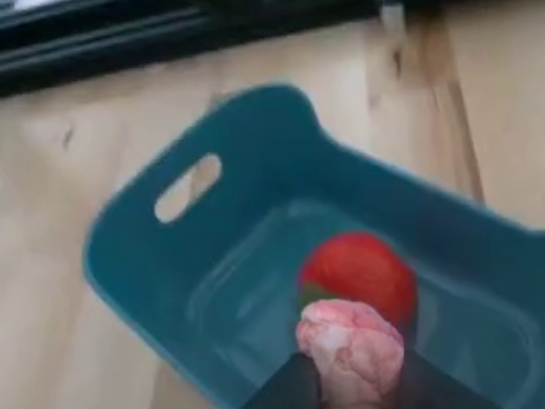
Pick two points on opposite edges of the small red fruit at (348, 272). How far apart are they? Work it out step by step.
True size ≈ 4.0 cm
Edges: (306, 262), (416, 289)
Apparent size = √((416 − 306)² + (289 − 262)²) = 113 px
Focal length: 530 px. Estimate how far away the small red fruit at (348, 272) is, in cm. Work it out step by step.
Distance = focal length × true size / apparent size = 530 × 4.0 / 113 = 18.8 cm
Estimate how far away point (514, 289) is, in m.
0.181
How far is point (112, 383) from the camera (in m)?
0.217
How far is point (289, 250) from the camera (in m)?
0.226
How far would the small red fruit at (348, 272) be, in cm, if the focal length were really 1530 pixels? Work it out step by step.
Distance = focal length × true size / apparent size = 1530 × 4.0 / 113 = 54.2 cm
